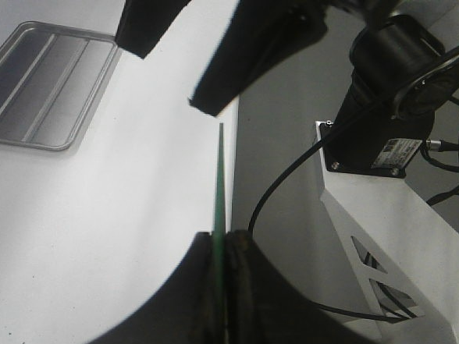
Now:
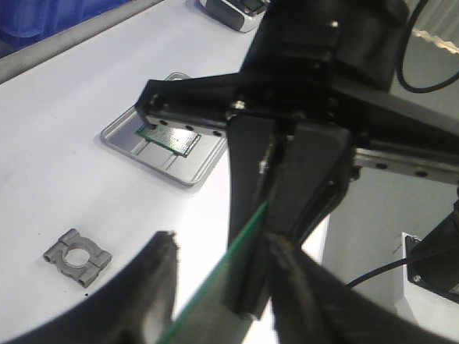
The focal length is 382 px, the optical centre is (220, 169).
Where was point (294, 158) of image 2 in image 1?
moved
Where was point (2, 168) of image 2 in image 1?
out of view
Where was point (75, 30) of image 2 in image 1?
out of view
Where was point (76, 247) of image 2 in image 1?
out of view
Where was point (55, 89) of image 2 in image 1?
out of view
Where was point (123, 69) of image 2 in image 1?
out of view
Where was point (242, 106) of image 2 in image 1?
out of view
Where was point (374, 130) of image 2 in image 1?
moved
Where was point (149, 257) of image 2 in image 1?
on the gripper
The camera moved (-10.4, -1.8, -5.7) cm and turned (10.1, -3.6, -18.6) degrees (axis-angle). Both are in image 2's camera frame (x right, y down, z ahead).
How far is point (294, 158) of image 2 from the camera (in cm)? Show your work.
Match in image 1: it moved, so can't triangulate
Estimated depth ≈ 14.3 cm
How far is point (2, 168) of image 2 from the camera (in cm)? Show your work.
Match in image 1: out of view, so can't triangulate
Estimated depth ≈ 43.2 cm
